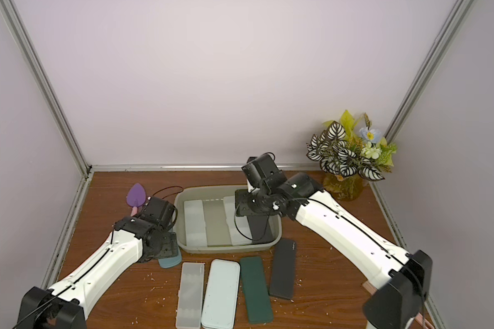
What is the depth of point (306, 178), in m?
0.577
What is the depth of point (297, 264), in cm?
97.1
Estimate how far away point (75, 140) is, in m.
1.156
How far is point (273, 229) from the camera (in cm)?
102.7
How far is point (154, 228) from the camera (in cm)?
63.4
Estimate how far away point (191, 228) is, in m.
1.025
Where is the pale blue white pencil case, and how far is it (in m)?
(223, 285), 0.888 m
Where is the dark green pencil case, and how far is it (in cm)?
(254, 280), 90.2 cm
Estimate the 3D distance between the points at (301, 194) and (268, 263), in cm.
46.3
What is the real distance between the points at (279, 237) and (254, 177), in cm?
38.6
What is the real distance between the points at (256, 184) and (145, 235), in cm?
25.0
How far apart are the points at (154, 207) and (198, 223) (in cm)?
36.7
